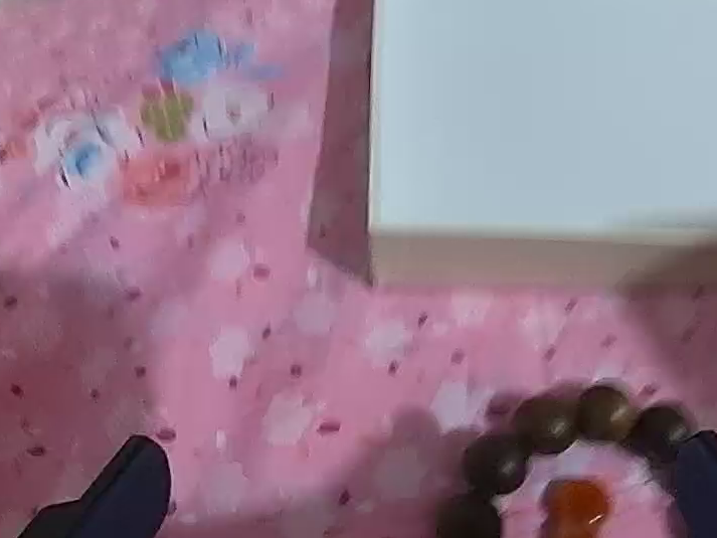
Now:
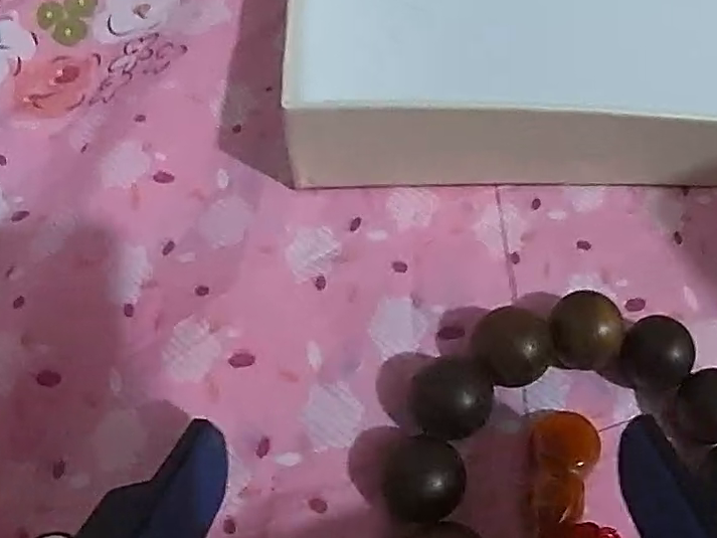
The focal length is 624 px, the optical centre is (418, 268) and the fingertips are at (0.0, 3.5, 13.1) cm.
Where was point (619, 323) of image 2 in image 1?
[632, 410]
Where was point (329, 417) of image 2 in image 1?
[398, 475]
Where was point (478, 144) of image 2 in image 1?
[527, 258]
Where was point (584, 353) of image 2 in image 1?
[601, 434]
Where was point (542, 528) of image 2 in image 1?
out of view
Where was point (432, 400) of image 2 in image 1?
[480, 465]
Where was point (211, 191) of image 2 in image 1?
[302, 287]
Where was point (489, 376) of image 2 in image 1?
[527, 447]
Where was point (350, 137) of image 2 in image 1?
[422, 248]
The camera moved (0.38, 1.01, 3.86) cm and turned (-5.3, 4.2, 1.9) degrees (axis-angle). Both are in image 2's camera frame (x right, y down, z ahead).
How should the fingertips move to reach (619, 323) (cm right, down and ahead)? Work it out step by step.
Same point in image 1: (632, 410)
Lens distortion: too large to triangulate
Depth by eye ≈ 14.6 cm
Right of the camera ≈ 4.9 cm
Down from the camera ≈ 1.3 cm
From the fingertips = (right, down, depth) - fingertips = (4.9, 1.3, 14.6) - (0.0, 3.5, 13.1) = (4.9, -2.2, 1.5) cm
Between the fingers? no
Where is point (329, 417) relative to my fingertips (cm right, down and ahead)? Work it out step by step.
Same point in image 1: (398, 475)
Lens distortion: too large to triangulate
Depth by eye ≈ 14.1 cm
Right of the camera ≈ -2.1 cm
Down from the camera ≈ 3.5 cm
From the fingertips = (right, down, depth) - fingertips = (-2.1, 3.5, 14.1) - (0.0, 3.5, 13.1) = (-2.1, 0.0, 1.0) cm
Between the fingers? maybe
